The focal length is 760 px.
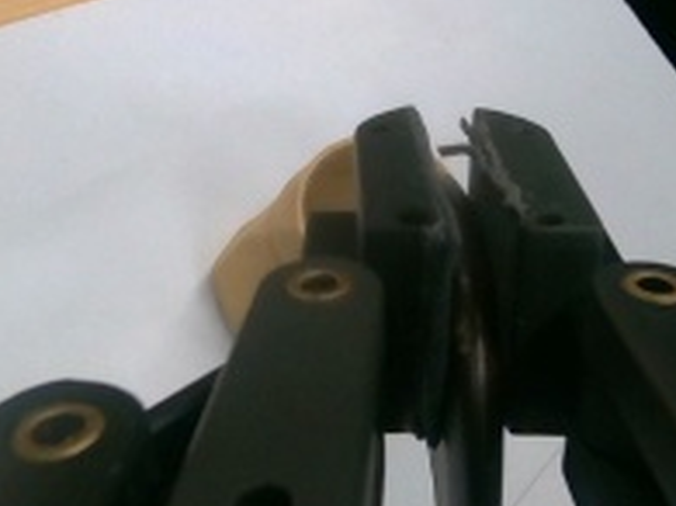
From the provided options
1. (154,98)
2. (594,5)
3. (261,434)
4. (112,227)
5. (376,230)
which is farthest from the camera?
(594,5)

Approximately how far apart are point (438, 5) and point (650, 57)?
0.188m

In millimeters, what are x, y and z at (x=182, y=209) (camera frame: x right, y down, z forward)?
(-65, -18, 325)

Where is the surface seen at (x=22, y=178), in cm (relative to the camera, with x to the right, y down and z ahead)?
(-12.1, -2.9, 30.0)

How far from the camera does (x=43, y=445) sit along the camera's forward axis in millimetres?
63

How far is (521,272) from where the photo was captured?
85 millimetres

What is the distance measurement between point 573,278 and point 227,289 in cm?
22.5

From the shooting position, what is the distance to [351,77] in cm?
39.5

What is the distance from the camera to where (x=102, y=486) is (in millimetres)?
58

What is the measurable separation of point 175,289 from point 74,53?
0.111 m

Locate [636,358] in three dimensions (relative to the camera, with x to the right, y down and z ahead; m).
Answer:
(0.028, 0.010, 0.068)

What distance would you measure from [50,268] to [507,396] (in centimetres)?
24.0

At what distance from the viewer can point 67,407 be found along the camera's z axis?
66mm

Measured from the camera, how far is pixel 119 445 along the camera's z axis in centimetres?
6.2

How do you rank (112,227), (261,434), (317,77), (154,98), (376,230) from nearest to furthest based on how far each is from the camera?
(261,434) < (376,230) < (112,227) < (154,98) < (317,77)

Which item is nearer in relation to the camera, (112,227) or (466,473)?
(466,473)

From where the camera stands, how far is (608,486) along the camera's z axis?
3.08 inches

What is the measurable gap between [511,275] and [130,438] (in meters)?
0.046

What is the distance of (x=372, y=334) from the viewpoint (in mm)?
74

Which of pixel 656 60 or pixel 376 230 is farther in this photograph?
pixel 656 60

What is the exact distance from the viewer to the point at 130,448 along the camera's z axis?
0.204 feet

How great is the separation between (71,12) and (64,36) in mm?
14
